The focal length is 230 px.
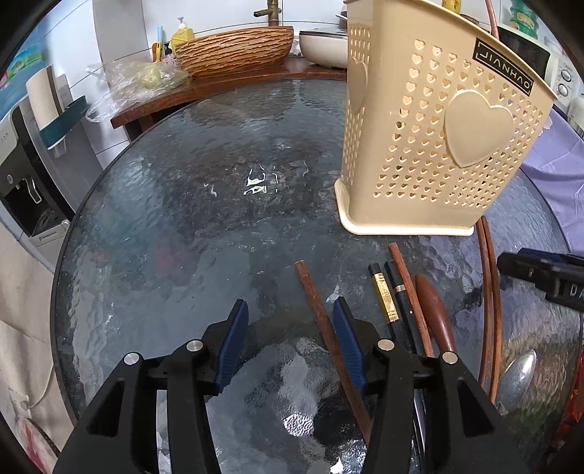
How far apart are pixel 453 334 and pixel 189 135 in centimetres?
36.8

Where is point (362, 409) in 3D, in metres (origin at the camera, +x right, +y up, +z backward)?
(0.039, -0.090, -0.093)

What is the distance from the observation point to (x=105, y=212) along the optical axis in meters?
0.18

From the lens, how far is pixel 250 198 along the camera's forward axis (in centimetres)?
18.4

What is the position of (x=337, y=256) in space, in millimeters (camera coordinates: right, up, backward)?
(32, -8, -150)

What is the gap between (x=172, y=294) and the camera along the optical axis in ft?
0.44

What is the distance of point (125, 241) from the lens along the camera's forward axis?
0.16m

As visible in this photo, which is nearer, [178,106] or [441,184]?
[441,184]

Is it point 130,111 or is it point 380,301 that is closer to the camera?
point 380,301

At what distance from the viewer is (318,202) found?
180 millimetres

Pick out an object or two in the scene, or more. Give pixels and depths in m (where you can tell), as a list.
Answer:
- single brown chopstick (321, 328): 0.122 m
- glass table (183, 237)
- beige perforated holder (431, 146): 0.093 m
- wooden handle (436, 314): 0.111 m
- gold band (387, 303)

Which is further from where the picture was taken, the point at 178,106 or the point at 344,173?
the point at 178,106

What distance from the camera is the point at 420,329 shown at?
4.54 inches

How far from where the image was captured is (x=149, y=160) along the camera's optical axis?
0.775 feet

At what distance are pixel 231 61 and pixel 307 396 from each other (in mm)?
690

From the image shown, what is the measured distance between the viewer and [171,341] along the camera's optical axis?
0.12m

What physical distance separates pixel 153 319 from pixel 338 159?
0.22 metres

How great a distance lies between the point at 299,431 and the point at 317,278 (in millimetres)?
95
